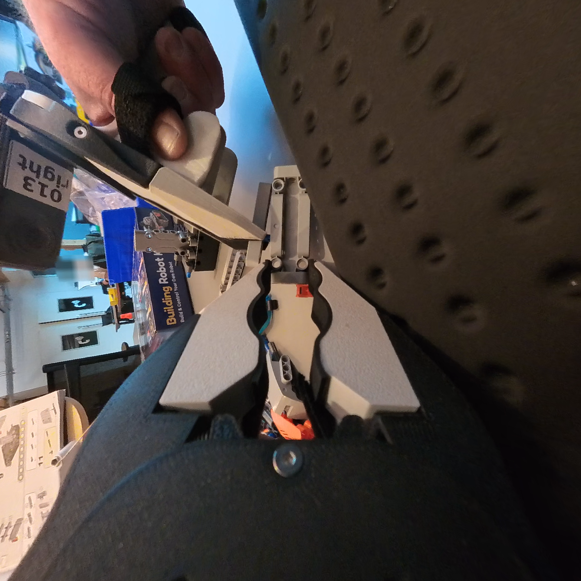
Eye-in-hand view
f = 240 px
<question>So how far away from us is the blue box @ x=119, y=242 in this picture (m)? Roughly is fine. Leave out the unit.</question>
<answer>0.47</answer>
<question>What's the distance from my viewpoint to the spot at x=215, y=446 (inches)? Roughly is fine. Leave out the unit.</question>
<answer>2</answer>
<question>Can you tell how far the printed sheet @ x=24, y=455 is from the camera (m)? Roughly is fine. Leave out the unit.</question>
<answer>0.31</answer>
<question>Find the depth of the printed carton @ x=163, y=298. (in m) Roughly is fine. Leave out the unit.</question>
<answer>0.37</answer>
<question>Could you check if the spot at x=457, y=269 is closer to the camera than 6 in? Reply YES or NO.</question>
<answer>YES</answer>
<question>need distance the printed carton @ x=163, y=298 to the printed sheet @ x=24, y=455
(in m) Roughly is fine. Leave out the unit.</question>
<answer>0.26</answer>
